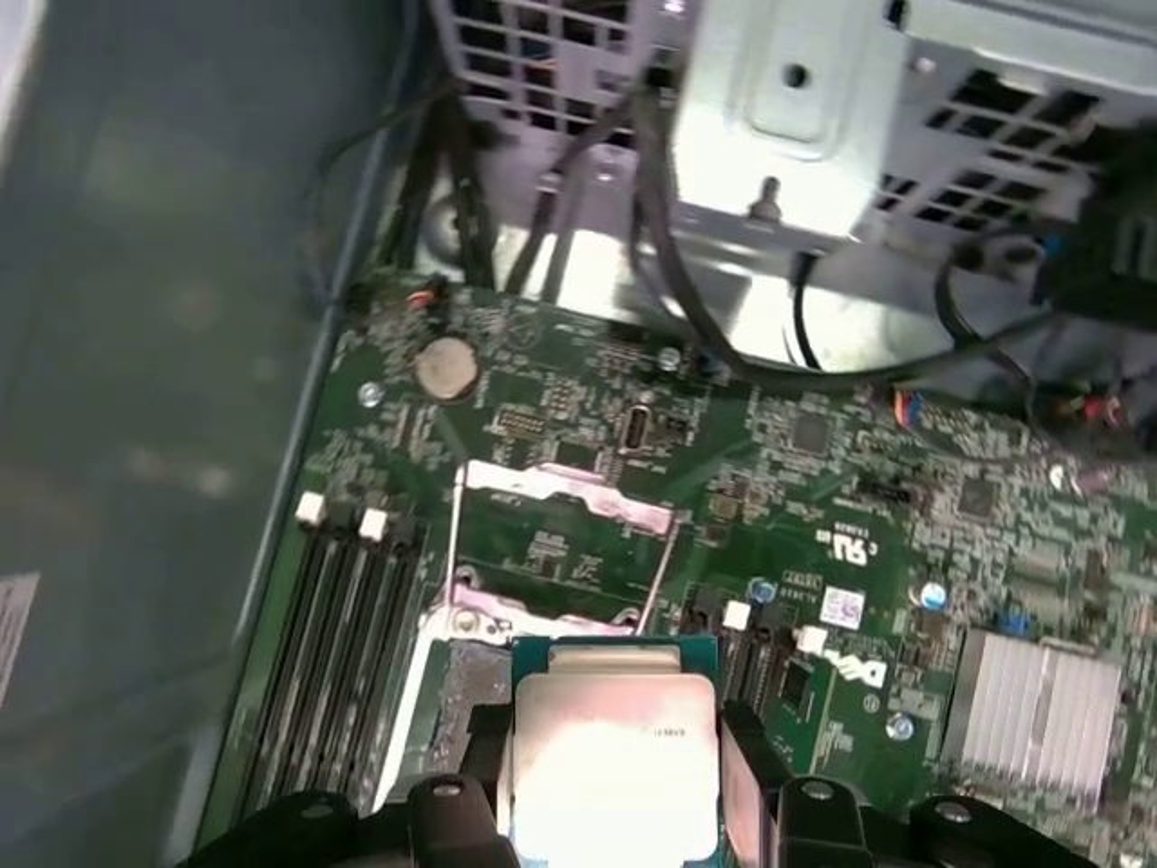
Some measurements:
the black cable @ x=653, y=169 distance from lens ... 17.4 cm
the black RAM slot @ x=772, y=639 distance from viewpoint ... 22.6 cm
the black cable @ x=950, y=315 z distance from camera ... 22.9 cm
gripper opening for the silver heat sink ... 4.8 cm
